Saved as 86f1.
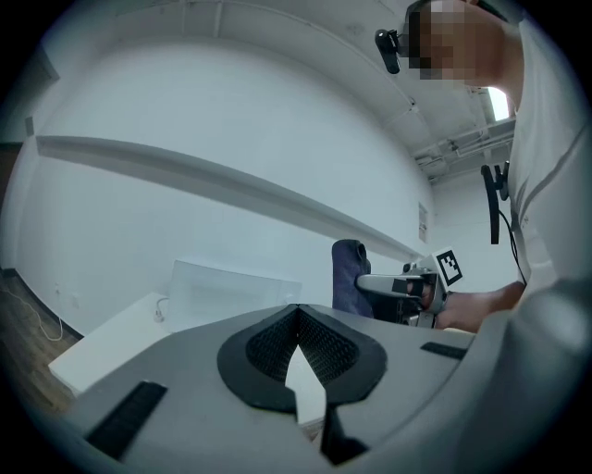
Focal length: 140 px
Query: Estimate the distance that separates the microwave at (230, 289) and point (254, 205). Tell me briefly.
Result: ~0.608 meters
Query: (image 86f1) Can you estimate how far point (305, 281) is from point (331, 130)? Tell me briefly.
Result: Straight line: 1.268 meters.
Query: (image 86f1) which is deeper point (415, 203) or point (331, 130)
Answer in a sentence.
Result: It's point (415, 203).
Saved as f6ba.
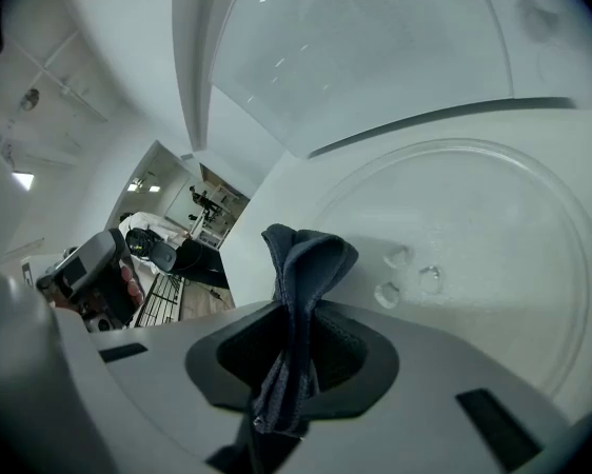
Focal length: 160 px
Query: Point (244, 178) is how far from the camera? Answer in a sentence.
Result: It's about 2.225 meters away.
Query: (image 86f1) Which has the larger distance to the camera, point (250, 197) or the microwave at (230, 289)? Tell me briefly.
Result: Farther: point (250, 197)
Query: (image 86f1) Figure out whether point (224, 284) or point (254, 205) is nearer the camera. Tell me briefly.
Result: point (224, 284)
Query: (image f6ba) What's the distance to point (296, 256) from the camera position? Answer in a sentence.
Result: I'd say 0.103 meters.
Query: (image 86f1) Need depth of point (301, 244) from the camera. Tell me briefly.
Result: 1.013 meters or so.
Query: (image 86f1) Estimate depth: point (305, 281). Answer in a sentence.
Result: I'd estimate 1.007 meters.
